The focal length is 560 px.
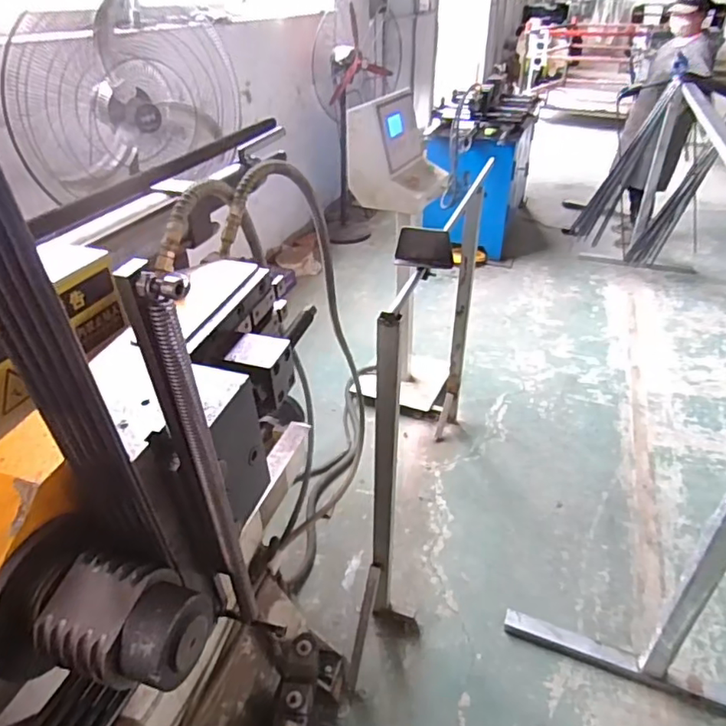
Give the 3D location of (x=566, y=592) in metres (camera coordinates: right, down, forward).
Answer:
(0.642, 0.725, 1.765)

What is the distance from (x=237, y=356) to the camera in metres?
0.591

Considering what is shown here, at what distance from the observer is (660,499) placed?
2.050m

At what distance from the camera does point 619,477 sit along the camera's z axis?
2138mm

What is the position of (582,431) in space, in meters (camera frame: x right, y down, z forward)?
(0.922, 0.288, 2.349)

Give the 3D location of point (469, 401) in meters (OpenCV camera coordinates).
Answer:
(0.474, 0.173, 2.498)

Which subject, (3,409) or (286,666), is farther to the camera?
(286,666)

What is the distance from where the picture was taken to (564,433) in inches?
92.25

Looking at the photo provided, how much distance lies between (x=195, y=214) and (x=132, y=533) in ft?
2.368

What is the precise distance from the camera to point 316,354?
252.3 cm

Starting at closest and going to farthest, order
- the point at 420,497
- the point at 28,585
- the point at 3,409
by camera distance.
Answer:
1. the point at 28,585
2. the point at 3,409
3. the point at 420,497

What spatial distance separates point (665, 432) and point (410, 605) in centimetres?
137.2

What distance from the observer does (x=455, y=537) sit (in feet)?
6.263

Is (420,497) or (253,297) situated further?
(420,497)

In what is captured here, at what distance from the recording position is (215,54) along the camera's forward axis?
78.74 inches

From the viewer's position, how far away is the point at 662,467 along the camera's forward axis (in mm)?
2194

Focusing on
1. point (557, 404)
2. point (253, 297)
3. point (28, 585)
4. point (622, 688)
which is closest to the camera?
point (28, 585)

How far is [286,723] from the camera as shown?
3.874 ft

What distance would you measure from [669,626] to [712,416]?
141.4 cm

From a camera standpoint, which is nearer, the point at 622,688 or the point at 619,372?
the point at 622,688

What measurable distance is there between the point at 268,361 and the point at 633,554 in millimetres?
1752

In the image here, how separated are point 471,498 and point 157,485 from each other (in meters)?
1.774

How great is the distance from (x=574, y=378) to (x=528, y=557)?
1.114 meters
